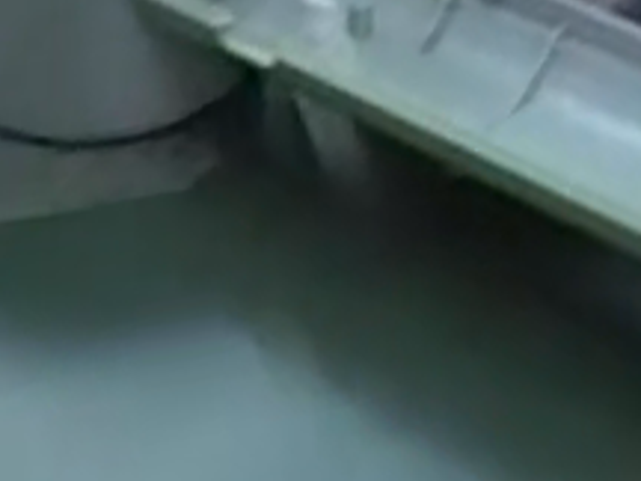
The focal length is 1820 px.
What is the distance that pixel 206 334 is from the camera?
26.2 cm

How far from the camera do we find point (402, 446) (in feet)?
0.881

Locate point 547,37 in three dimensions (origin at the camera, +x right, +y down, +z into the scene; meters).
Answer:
(0.030, -0.027, 0.245)

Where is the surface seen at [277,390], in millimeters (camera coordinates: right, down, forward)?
(-6, 22, 264)

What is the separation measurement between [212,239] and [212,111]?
0.065ft

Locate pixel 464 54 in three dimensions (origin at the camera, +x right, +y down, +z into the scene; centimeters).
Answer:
(2.0, -2.5, 24.8)

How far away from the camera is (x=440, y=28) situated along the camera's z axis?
250mm

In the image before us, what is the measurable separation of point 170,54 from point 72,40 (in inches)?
0.56

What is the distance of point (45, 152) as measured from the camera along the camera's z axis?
0.879ft

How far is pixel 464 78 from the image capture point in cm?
24.8

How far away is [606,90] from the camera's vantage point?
241mm

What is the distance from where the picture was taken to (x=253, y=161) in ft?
0.879

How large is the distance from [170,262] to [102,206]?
0.50 inches

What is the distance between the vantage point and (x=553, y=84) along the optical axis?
244 millimetres

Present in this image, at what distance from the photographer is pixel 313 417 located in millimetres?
265
